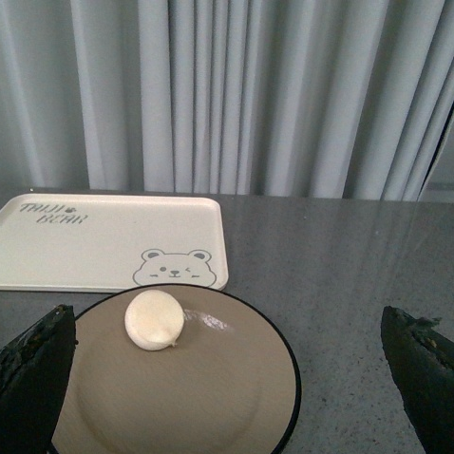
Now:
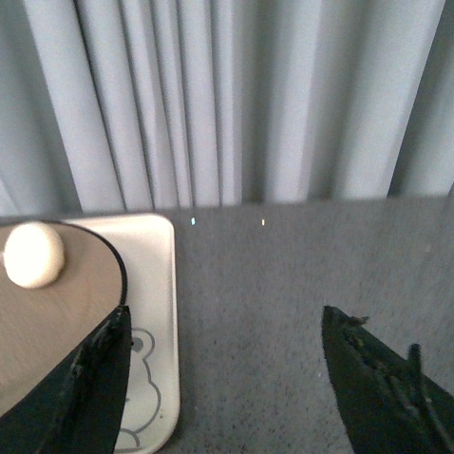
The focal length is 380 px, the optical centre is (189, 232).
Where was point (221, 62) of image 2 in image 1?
[244, 101]
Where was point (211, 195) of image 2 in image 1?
[230, 186]
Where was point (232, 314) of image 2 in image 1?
[245, 239]
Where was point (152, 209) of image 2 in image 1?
[192, 192]
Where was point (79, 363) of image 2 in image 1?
on the gripper
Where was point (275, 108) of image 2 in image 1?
[274, 130]
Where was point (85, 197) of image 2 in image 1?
[150, 179]
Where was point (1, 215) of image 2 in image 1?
[92, 188]
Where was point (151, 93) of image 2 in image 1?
[202, 116]
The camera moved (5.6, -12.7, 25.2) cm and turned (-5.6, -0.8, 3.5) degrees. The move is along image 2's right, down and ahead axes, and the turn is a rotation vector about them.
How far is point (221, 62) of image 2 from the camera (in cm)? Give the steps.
Match in image 1: (244, 101)
Lens distortion: small
Without the rotation = (244, 101) rotated by (5.6, 0.8, -3.5) degrees = (242, 54)
Disparity in x = 242 - 221 = 21 px
Pixels from centre = 242 - 189 = 53 px
Depth = (focal length × move right - pixels from centre × move ahead) / disparity = (380 × 5.6 - 53 × 25.2) / 21 = (2128 - 1335.6) / 21 = 792.4 / 21 = 37.7 cm
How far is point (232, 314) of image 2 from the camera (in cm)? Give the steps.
Match in image 1: (245, 239)
Lens distortion: small
Without the rotation = (245, 239) rotated by (5.6, 0.8, -3.5) degrees = (250, 198)
Disparity in y = 198 - 314 = -116 px
Pixels from centre = 198 - 232 = -34 px
Depth = (focal length × move down - pixels from centre × move ahead) / disparity = (380 × (-12.7) - (-34) × 25.2) / (-116) = (-4826 - (-856.8)) / (-116) = -3969.2 / (-116) = 34.2 cm
